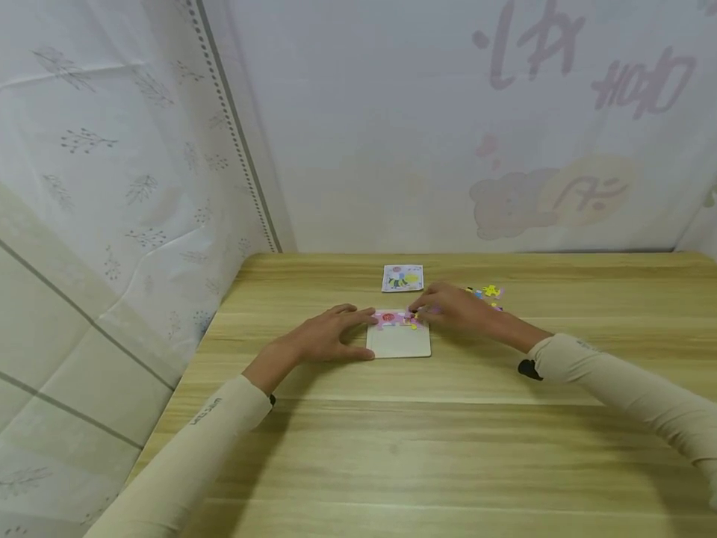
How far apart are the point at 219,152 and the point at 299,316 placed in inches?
13.71

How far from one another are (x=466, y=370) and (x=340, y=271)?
0.34 m

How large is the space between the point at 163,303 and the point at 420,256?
474mm

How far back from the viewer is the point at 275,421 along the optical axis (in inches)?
21.01

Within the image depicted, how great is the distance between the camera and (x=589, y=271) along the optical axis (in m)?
0.67

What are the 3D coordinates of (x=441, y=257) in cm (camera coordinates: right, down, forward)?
(18.2, -2.8, 74.5)

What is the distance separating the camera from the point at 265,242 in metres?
0.79

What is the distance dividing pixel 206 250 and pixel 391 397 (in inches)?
16.18

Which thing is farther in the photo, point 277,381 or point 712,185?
point 712,185

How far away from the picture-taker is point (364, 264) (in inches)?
29.60

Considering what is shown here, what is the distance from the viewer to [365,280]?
72.9 centimetres

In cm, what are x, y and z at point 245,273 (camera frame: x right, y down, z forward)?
(-23.2, 1.0, 76.3)

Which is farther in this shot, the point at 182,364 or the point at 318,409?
the point at 182,364

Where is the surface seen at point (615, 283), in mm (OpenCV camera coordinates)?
(510, 32, 632)

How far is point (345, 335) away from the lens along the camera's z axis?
0.62 metres

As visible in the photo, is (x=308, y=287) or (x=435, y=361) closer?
(x=435, y=361)

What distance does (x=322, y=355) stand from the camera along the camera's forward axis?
1.745ft

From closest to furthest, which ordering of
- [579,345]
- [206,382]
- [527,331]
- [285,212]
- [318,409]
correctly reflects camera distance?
[579,345] → [527,331] → [318,409] → [206,382] → [285,212]

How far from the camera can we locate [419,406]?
51.4cm

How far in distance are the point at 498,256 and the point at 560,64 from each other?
394mm

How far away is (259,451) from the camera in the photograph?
1.645 ft

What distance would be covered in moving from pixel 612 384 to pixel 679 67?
1.627 ft

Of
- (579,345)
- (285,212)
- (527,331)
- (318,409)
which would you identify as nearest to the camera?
(579,345)
